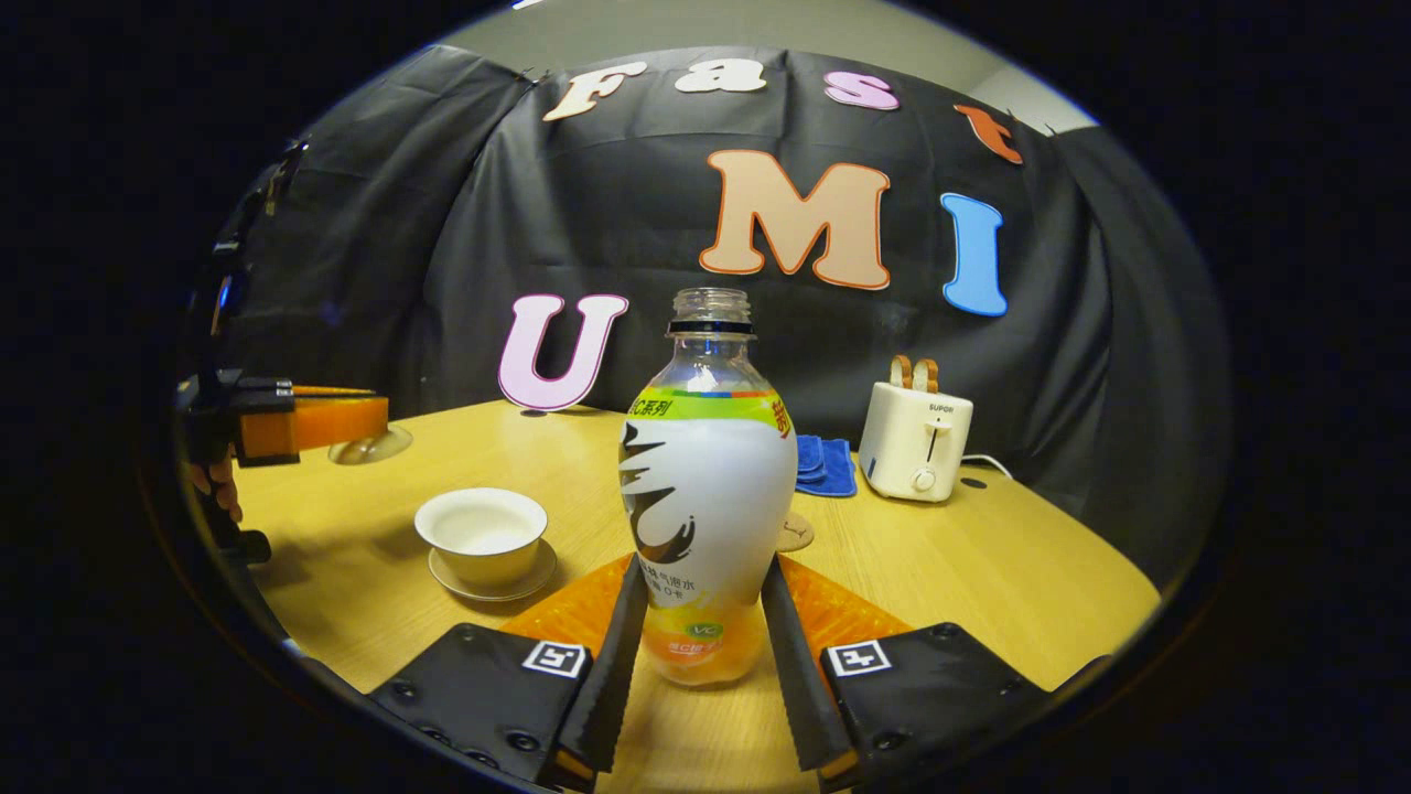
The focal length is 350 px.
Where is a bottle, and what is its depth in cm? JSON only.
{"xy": [708, 453], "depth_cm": 9.8}
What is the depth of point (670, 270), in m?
0.665
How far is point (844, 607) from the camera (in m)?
0.095
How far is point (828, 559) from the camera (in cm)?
28.7
